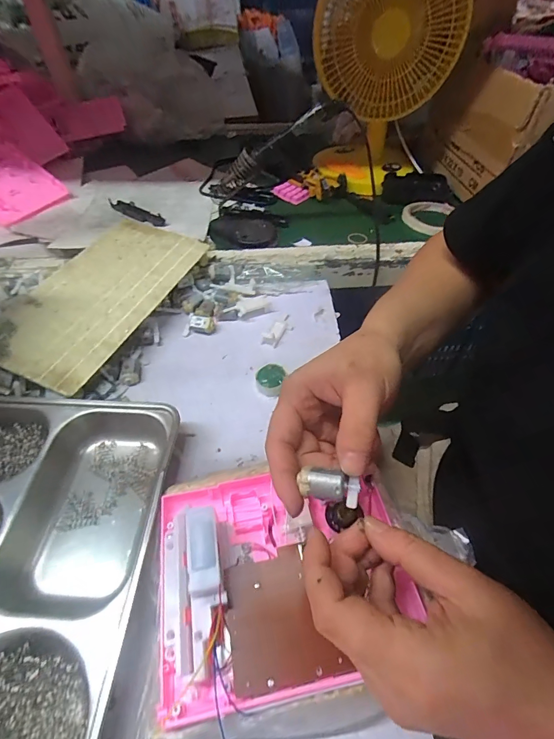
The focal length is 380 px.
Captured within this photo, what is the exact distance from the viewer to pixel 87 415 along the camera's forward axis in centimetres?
34.7

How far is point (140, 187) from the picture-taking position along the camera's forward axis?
0.704 m

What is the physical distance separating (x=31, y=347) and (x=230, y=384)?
0.203 meters

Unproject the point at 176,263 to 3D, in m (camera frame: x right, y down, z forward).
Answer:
(-0.129, -0.136, 0.484)

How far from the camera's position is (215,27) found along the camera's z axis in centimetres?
171.6

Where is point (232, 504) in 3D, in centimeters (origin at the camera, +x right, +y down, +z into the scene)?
(-3.4, 10.5, 29.3)

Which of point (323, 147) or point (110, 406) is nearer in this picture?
point (110, 406)

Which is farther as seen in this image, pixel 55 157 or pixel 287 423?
pixel 55 157

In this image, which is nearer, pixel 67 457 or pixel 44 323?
pixel 67 457

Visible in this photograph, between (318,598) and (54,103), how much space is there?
1.077m

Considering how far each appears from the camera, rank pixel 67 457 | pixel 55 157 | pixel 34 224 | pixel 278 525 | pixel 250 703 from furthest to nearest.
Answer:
pixel 55 157 → pixel 34 224 → pixel 67 457 → pixel 278 525 → pixel 250 703

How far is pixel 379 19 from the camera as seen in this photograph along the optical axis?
0.530 metres

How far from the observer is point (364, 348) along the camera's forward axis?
0.248m

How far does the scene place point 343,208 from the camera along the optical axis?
666 mm

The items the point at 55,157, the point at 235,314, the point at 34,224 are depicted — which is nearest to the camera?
the point at 235,314

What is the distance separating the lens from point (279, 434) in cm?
23.5

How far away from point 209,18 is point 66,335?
6.306 ft

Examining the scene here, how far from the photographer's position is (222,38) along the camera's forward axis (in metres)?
1.794

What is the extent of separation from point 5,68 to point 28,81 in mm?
36

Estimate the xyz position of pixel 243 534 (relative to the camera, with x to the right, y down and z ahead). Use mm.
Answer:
(-25, 123, 281)

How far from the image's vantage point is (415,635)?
16.1 cm

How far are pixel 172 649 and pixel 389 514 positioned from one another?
0.168 meters

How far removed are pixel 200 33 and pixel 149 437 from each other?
2.033 m
